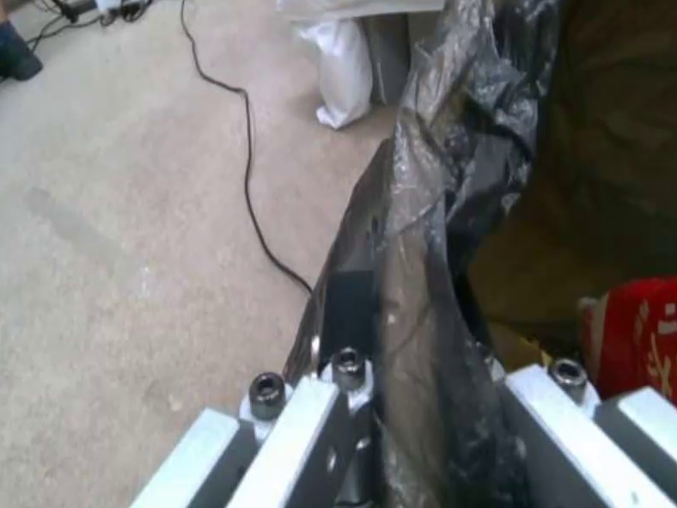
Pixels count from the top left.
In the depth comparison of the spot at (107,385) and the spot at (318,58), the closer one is the spot at (107,385).
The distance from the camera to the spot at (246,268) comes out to 78.3 cm.
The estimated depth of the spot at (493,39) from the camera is 13.0 cm.
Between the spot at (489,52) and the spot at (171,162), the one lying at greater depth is the spot at (171,162).
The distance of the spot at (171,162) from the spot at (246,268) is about 37.1 cm.
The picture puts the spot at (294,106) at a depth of 104.9 cm.
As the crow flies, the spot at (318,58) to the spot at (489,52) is 82.7 cm.
